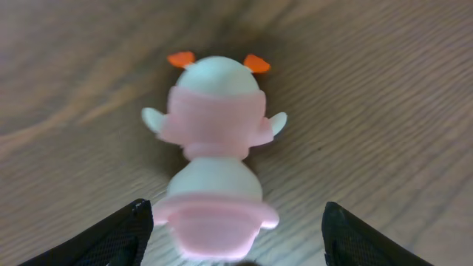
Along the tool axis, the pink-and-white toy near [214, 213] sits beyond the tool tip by 0.9 centimeters.
